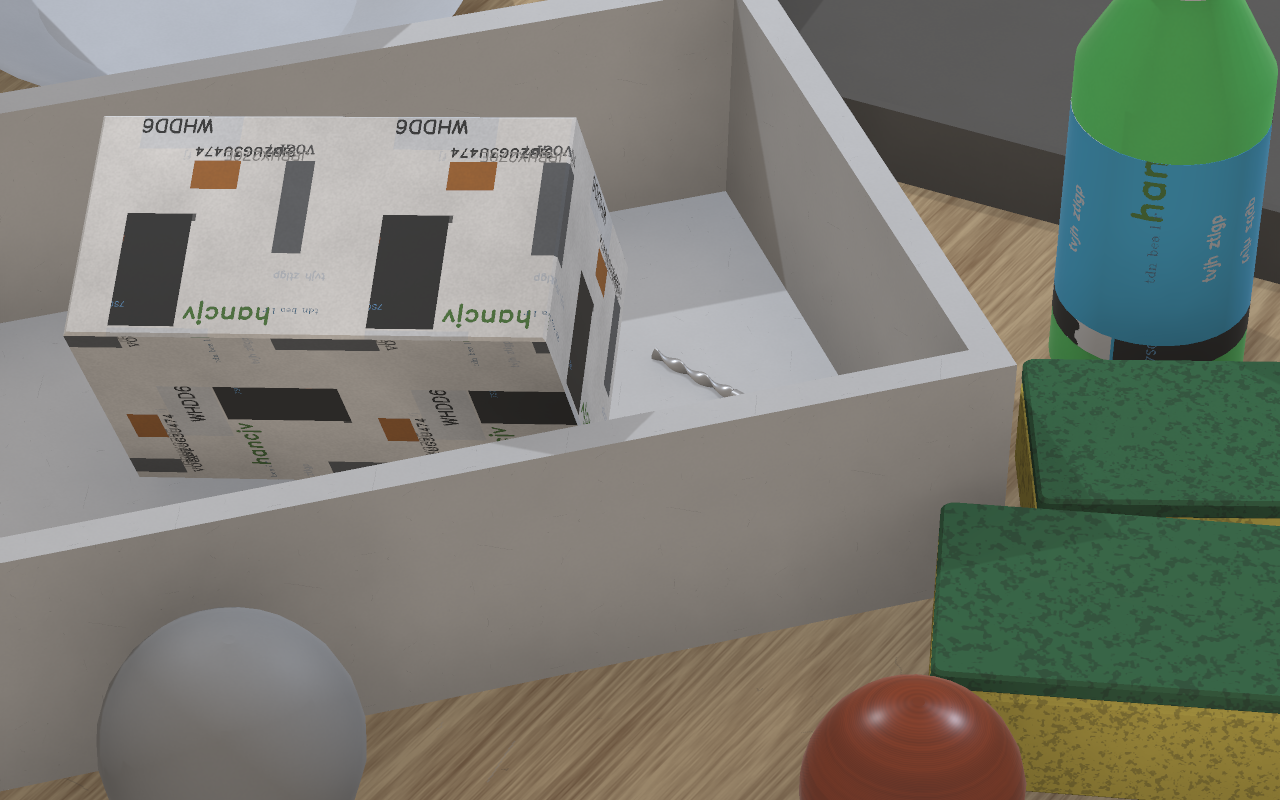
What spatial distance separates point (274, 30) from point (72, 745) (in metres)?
0.341

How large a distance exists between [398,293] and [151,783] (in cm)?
15.0

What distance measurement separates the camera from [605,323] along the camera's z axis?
4.592 feet

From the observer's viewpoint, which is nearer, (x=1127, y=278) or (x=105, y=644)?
(x=105, y=644)

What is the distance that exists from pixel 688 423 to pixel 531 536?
0.164ft

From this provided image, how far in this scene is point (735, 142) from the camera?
5.020 ft

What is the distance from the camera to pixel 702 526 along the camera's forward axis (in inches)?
53.64

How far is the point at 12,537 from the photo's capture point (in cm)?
129.9

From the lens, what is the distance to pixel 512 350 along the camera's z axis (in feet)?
4.379

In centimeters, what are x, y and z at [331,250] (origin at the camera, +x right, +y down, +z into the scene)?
(-8.0, -3.9, 135.2)

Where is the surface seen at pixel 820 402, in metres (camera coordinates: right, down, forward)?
(0.047, 0.001, 1.351)

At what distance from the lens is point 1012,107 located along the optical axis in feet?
5.204

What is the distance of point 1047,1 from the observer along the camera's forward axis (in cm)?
163.3

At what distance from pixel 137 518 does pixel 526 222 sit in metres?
0.129

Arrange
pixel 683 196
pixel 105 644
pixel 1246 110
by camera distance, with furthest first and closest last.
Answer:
pixel 683 196, pixel 1246 110, pixel 105 644

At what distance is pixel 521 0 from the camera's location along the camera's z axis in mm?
1631

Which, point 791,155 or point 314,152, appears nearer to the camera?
point 314,152
